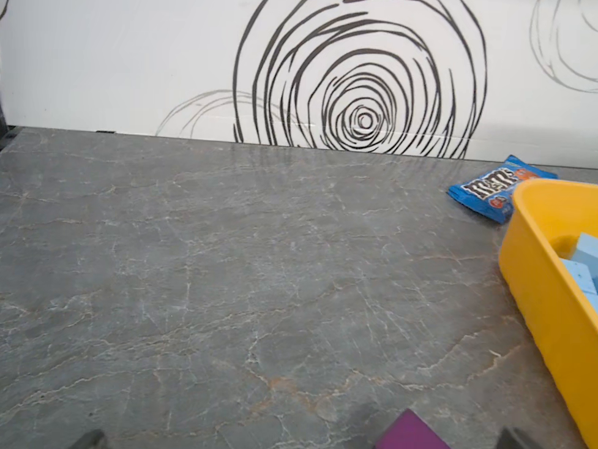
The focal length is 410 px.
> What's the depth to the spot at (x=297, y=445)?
222 mm
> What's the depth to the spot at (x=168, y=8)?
435 mm
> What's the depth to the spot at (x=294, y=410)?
235 mm
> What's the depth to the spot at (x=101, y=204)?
353 mm
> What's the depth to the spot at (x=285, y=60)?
473 mm
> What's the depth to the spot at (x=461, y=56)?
483 mm
